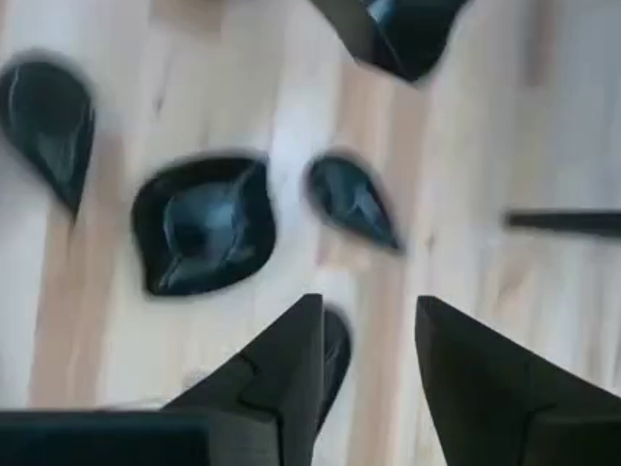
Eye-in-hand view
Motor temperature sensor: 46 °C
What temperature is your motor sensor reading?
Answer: My motor temperature sensor reads 46 °C.
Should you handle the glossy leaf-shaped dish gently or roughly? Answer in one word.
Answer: Gently
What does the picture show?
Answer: A blurry view past dark gripper fingers shows several glossy dark dishes, some of them teardrop-shaped, on a light wooden surface.
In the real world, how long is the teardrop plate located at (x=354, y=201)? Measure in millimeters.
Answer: 91 millimetres
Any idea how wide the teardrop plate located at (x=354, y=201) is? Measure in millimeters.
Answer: 43 millimetres
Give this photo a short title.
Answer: Dark Dishes on Wood
